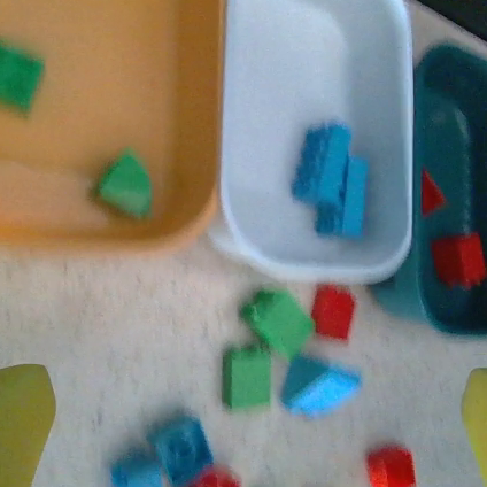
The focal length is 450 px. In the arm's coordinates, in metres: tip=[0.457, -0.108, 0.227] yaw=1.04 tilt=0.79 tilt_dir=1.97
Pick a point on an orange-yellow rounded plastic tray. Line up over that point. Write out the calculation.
Orange-yellow rounded plastic tray: pixel (114, 20)
Going straight down, the gripper lands at: (81, 318)
Offset right in the image ≈ 0.009 m
Offset up in the image ≈ 0.196 m
Image right, in the arm's axes = (cos(yaw), sin(yaw)) = (cos(1.04), sin(1.04)) = (0.506, 0.862)
Image up, in the arm's axes = (-sin(yaw), cos(yaw)) = (-0.862, 0.506)
Move = offset right × image right + offset up × image up = 0.009 × (0.506, 0.862) + 0.196 × (-0.862, 0.506) = (-0.164, 0.107) m
New position = tip + move = (0.457, -0.108) + (-0.164, 0.107) = (0.293, -0.001) m
Distance to move = √((-0.164)² + 0.107²) = 0.196 m
Already lined up (within 0.02 m)? 0.196 ≥ 0.02, so no
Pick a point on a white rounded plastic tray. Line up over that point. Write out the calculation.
White rounded plastic tray: pixel (314, 20)
Going straight down, the gripper lands at: (81, 318)
Offset right in the image ≈ 0.171 m
Offset up in the image ≈ 0.243 m
Image right, in the arm's axes = (cos(yaw), sin(yaw)) = (cos(1.04), sin(1.04)) = (0.506, 0.862)
Image up, in the arm's axes = (-sin(yaw), cos(yaw)) = (-0.862, 0.506)
Move = offset right × image right + offset up × image up = 0.171 × (0.506, 0.862) + 0.243 × (-0.862, 0.506) = (-0.123, 0.270) m
New position = tip + move = (0.457, -0.108) + (-0.123, 0.270) = (0.334, 0.162) m
Distance to move = √((-0.123)² + 0.270²) = 0.297 m
Already lined up (within 0.02 m)? 0.297 ≥ 0.02, so no
